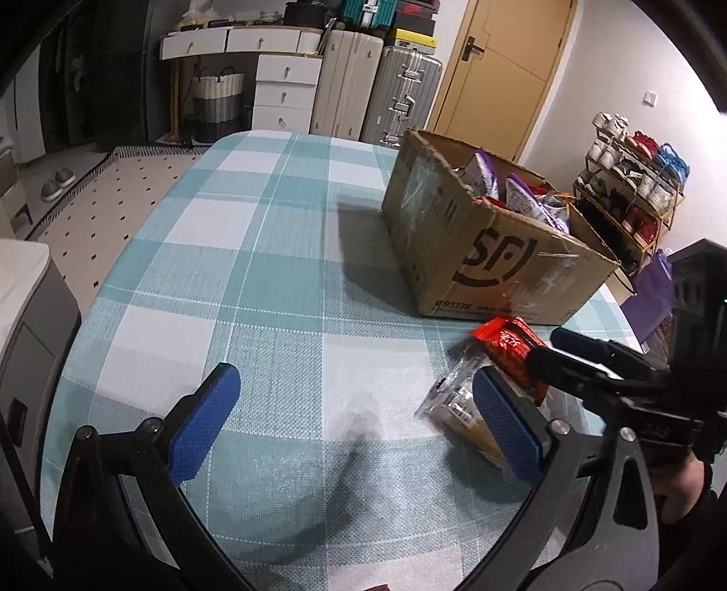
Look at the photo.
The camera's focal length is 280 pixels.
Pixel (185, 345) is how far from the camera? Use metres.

I'd estimate 0.174 metres.

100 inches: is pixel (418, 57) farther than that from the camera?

no

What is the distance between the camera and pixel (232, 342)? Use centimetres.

It's about 18.7 centimetres away.

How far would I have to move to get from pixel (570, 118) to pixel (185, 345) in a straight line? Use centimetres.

Best guess: 291.6 centimetres.

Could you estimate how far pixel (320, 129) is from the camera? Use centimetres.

Pixel (320, 129) sits about 160.1 centimetres away.

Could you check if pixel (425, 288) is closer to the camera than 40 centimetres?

yes

